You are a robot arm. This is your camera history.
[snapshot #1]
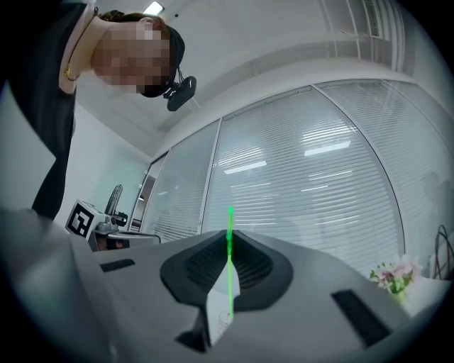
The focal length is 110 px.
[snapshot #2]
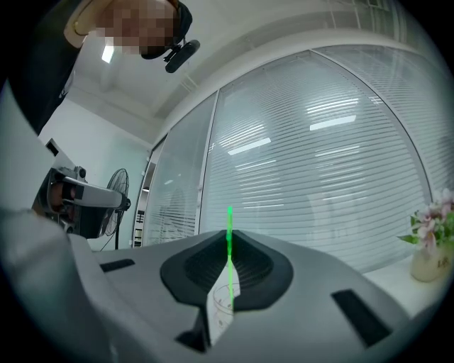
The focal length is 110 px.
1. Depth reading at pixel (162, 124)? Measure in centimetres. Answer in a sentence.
Pixel (162, 124) sits 218.9 cm from the camera.
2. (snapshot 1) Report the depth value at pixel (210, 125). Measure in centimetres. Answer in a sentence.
Looking through the camera, pixel (210, 125) is about 122.8 cm away.
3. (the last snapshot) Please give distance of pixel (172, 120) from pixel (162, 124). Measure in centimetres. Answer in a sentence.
Pixel (172, 120) and pixel (162, 124) are 85.6 cm apart.
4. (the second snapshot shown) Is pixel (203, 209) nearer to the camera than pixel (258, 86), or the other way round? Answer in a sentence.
Looking at pixel (258, 86) and pixel (203, 209), what sits nearer the lens is pixel (203, 209).
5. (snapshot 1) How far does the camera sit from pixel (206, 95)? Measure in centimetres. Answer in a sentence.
The estimated depth of pixel (206, 95) from the camera is 178.8 cm.
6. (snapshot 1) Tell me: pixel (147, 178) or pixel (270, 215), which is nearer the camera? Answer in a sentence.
Between pixel (147, 178) and pixel (270, 215), the lens is nearest to pixel (270, 215).
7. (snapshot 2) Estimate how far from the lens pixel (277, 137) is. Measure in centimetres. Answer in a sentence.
Looking through the camera, pixel (277, 137) is about 45.6 cm away.
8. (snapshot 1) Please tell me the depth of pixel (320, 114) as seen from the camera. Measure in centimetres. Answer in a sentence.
Seen from the camera, pixel (320, 114) lies at a depth of 54.5 cm.
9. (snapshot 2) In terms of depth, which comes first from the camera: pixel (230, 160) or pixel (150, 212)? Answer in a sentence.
Of pixel (230, 160) and pixel (150, 212), the shallower in depth is pixel (230, 160).
